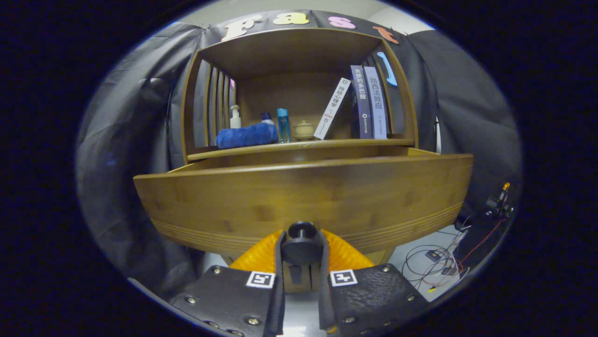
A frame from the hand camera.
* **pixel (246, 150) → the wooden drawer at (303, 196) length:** 20.6 centimetres.
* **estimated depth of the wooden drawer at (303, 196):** 13.6 centimetres.
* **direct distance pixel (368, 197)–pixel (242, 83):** 73.3 centimetres.
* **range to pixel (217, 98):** 41.7 centimetres.
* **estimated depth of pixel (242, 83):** 54.4 centimetres.
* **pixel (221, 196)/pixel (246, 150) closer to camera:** Pixel (221, 196).
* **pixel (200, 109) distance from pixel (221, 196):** 71.1 centimetres.
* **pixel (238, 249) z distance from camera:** 15.3 centimetres.
